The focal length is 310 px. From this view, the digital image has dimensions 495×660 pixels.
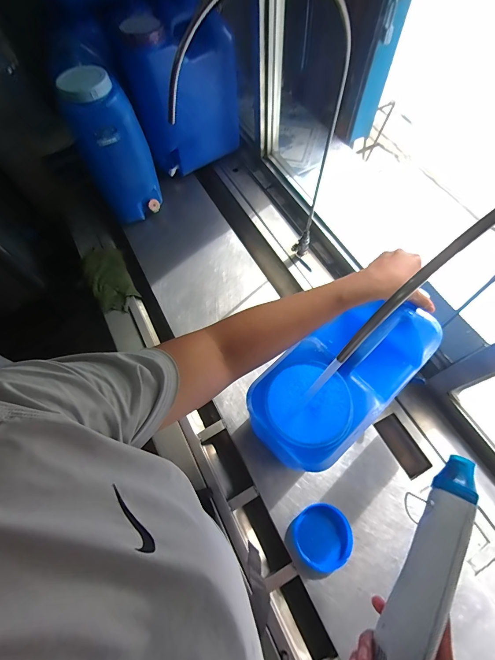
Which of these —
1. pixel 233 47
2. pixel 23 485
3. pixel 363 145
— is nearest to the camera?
pixel 23 485

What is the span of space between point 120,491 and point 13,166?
3.698 ft

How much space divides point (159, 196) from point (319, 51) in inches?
29.98

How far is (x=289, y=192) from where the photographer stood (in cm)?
109.9

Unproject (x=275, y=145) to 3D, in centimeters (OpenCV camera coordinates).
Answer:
(9.7, -64.3, 108.2)

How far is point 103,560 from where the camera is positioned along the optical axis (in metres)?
0.194

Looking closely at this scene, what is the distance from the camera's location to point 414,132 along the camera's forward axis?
5.918ft

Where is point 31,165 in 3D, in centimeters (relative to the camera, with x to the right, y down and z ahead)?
(-66.6, -51.0, 96.1)

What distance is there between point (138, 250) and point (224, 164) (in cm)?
48.1

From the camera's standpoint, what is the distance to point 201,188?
114.3 cm

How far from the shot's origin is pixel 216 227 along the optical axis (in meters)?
1.057

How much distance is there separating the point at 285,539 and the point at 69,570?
0.644 m

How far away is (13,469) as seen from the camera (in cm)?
17.6

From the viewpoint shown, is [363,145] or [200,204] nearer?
[200,204]

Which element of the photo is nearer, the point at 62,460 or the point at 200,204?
the point at 62,460

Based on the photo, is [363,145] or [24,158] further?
[363,145]

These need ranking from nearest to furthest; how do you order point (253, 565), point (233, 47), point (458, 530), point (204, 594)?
1. point (204, 594)
2. point (458, 530)
3. point (253, 565)
4. point (233, 47)

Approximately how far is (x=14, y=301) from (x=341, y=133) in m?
1.405

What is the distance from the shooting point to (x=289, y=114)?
123.7 centimetres

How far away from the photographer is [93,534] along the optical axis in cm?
19.7

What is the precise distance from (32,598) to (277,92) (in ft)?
3.833

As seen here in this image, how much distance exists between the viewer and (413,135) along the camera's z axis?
1796mm

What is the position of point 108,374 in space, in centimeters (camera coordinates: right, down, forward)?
(-11.6, 3.7, 25.9)
